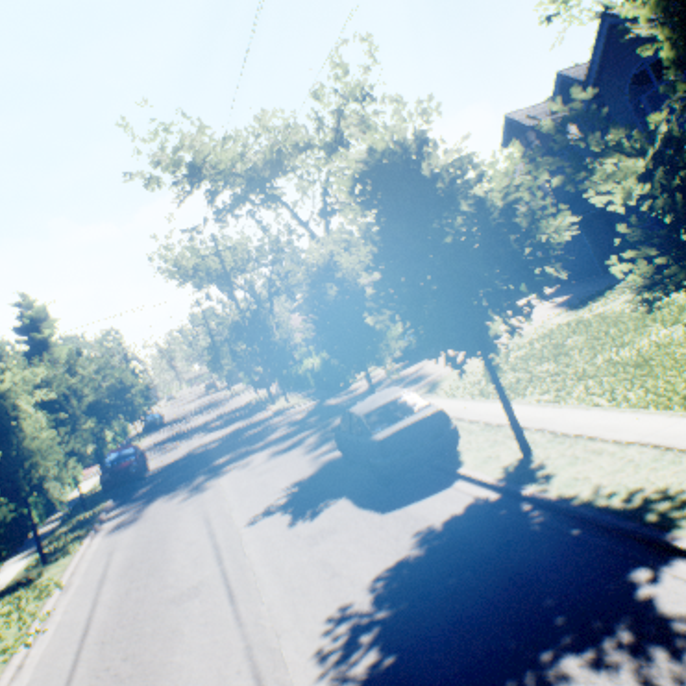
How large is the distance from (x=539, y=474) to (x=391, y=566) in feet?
10.2

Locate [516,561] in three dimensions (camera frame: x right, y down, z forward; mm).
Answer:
(2157, 2734, 8539)

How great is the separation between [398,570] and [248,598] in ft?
8.65

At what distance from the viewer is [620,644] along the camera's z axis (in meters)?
6.35

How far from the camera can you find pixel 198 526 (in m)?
16.0

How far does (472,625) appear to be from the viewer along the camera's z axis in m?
7.41

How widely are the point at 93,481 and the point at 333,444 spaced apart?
19829mm

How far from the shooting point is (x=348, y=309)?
18.3 m

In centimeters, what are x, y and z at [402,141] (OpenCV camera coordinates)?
(115, -408, 1168)

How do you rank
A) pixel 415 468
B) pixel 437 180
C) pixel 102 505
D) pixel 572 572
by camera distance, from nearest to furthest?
pixel 572 572 → pixel 437 180 → pixel 415 468 → pixel 102 505

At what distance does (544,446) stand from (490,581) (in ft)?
15.0

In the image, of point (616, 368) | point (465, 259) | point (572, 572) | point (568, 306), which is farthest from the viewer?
point (568, 306)

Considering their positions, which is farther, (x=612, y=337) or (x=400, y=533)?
(x=612, y=337)

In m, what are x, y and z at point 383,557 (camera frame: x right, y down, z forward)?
(0.54, 3.27, 10.04)

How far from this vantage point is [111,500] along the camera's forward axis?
24.7 meters

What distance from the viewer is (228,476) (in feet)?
69.6

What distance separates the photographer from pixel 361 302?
1814 cm

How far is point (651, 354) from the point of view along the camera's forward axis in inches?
642

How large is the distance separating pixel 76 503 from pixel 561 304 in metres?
23.9

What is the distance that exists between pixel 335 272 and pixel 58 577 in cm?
1193

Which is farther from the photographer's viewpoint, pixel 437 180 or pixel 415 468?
pixel 415 468

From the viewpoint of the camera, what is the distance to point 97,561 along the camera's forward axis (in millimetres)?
16153

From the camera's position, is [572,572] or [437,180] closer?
[572,572]
